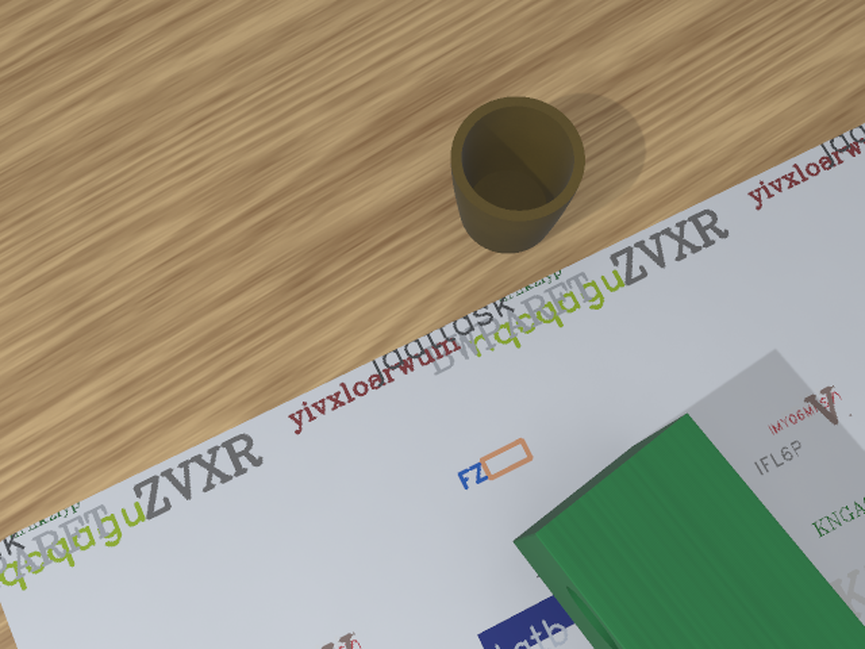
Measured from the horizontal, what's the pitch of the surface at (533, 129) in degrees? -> 86
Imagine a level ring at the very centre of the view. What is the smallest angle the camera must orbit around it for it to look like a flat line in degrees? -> 76
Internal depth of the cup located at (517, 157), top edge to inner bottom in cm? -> 5
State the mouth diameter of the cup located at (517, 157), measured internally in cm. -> 4
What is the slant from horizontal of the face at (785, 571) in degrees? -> 0
